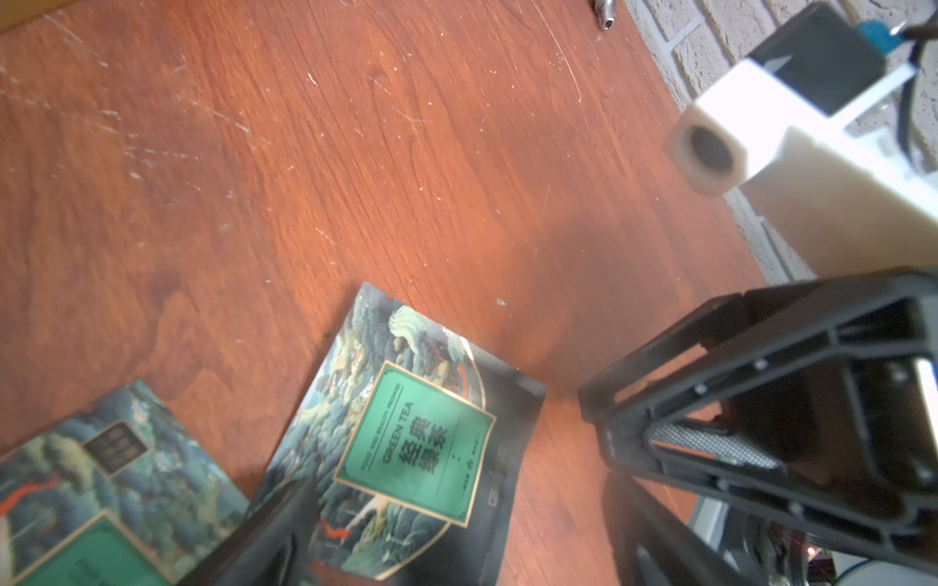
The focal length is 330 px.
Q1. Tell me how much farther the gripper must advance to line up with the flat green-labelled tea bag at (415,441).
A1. Something like 2.5 cm.

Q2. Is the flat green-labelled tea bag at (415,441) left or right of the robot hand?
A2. For the flat green-labelled tea bag at (415,441), it's left.

